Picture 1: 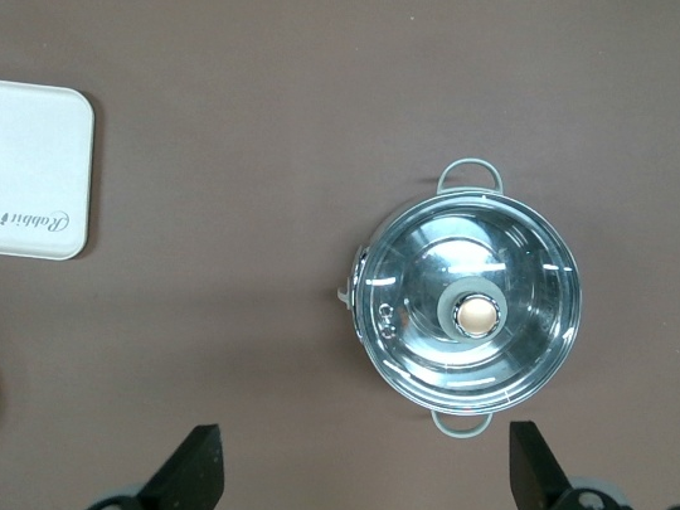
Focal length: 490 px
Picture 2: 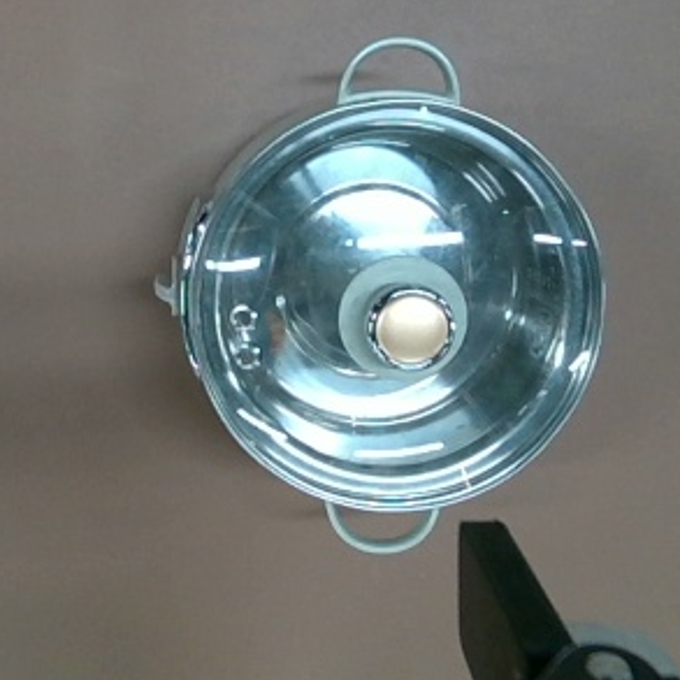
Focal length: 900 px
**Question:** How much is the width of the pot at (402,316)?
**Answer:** About 240 millimetres

